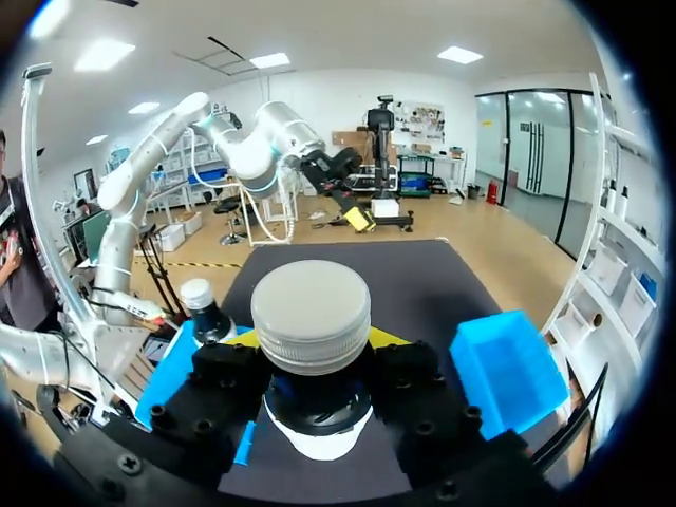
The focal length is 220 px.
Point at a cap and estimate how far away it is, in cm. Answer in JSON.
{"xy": [312, 315], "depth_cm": 7.2}
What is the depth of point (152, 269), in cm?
120.6
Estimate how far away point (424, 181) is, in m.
3.87
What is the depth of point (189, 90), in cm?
300.5
